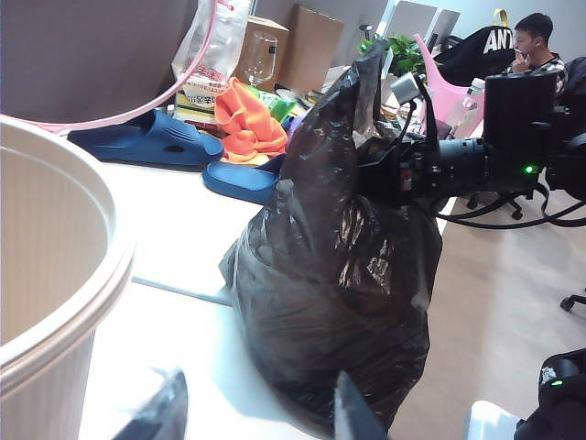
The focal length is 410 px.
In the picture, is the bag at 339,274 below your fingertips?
No
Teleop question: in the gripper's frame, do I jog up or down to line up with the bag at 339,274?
Down
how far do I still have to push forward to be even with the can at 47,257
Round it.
20 cm
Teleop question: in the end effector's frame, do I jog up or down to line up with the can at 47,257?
Down
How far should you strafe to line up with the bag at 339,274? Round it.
Right: 4 cm
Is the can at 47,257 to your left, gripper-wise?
Yes
